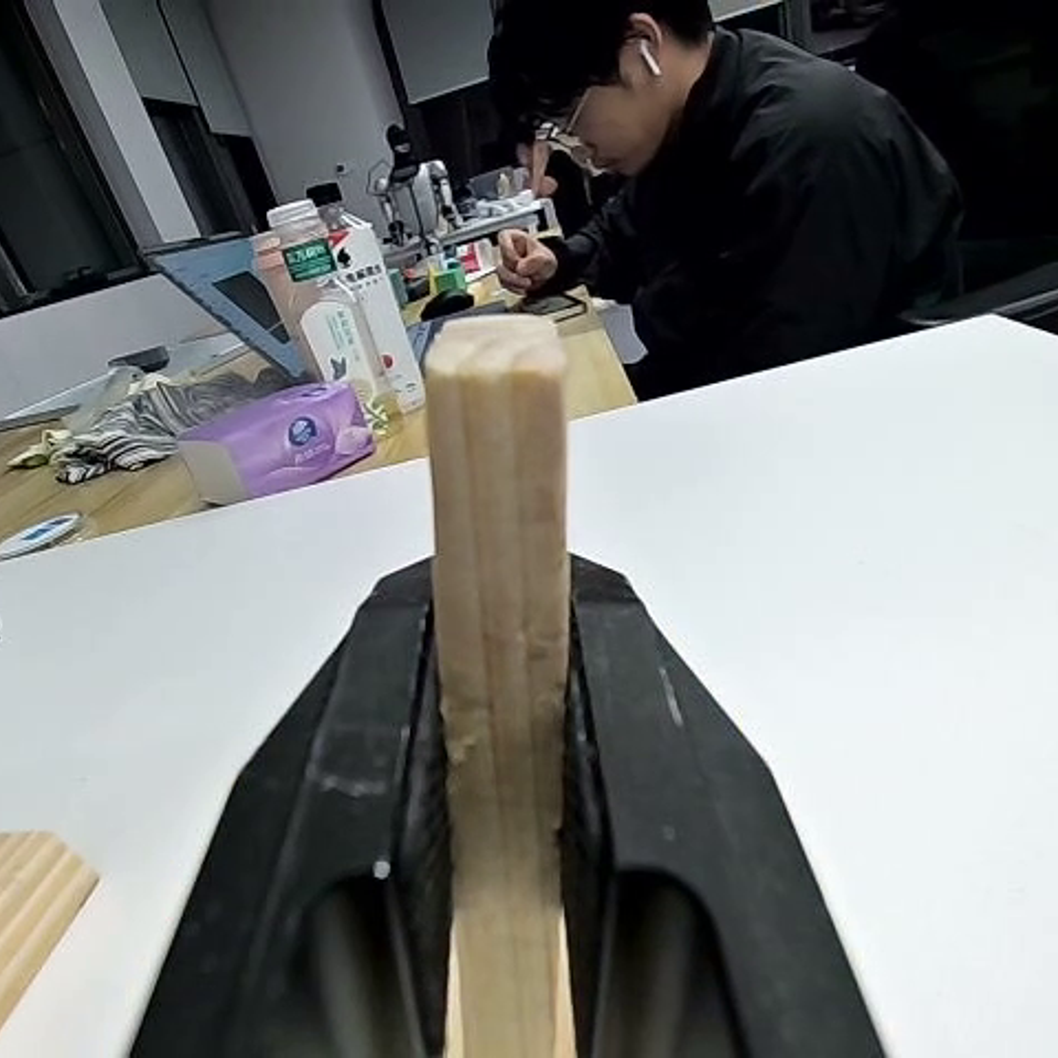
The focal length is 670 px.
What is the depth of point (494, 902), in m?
0.079
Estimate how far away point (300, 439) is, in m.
0.534
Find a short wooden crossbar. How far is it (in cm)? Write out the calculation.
Position in the image: (501, 664)
Edge pixels: (442, 689), (565, 685)
Size in the image = √((565 − 442)² + (689 − 685)²) = 123 px
Actual size ≈ 1.3 cm
Distance from the camera = focal length × actual size / size in the image = 670 × 1.3 / 123 = 7.1 cm
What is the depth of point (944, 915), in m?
0.141
